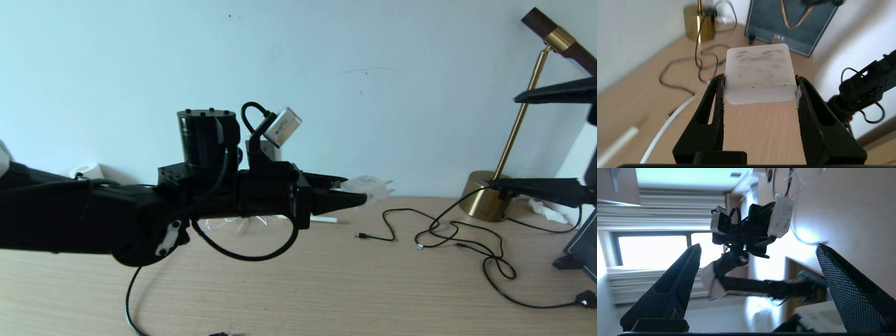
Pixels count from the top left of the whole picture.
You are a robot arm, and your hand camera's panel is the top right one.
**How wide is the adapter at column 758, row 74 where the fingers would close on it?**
57 millimetres

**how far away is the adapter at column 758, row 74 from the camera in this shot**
125 millimetres

